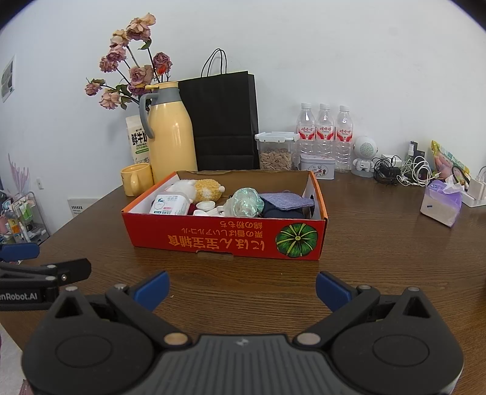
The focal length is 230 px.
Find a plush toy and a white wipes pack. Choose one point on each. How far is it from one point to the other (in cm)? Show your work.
Plush toy: pixel (200, 188), depth: about 47.7 cm
White wipes pack: pixel (170, 205), depth: about 37.2 cm
Gap in the image plane: about 5.3 cm
Depth gap = 47.7 - 37.2 = 10.5 cm
Straight-line distance = sqrt(gap in the image plane^2 + depth gap^2) = sqrt(5.3^2 + 10.5^2) = 11.8 cm
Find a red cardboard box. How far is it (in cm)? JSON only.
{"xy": [224, 240], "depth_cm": 32.9}
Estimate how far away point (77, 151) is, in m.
0.95
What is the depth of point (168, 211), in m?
0.37
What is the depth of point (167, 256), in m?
0.35
